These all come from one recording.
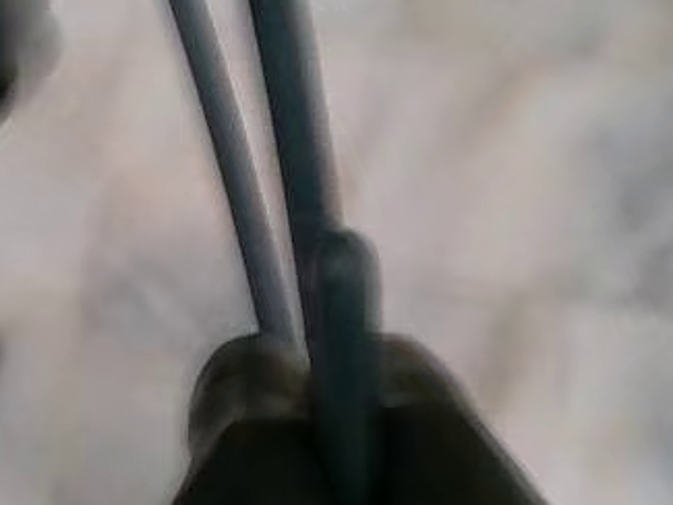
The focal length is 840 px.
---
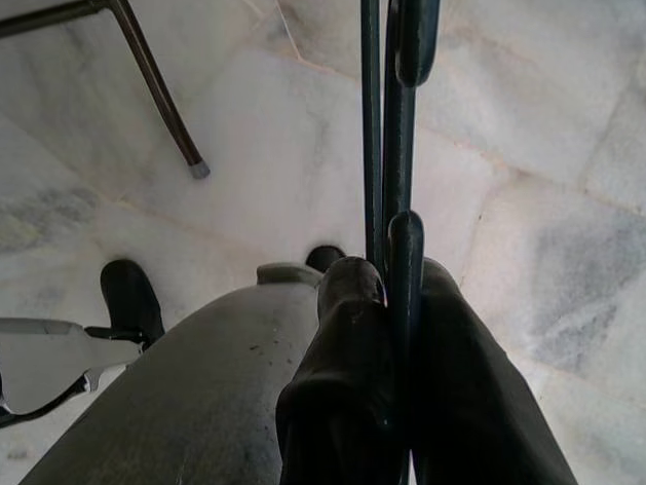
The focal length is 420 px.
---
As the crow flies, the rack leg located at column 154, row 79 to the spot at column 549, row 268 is 59.0 centimeters.
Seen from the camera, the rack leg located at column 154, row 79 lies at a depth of 50.0 centimeters.
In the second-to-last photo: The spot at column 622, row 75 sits 93.7 centimeters from the camera.
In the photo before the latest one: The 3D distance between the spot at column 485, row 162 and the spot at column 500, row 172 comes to 1.8 centimeters.
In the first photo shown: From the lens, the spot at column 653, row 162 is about 90.9 centimeters away.
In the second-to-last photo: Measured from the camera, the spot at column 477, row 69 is 91.1 centimeters away.
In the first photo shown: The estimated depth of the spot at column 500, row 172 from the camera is 87.5 centimeters.
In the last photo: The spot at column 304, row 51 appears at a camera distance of 59.9 centimeters.
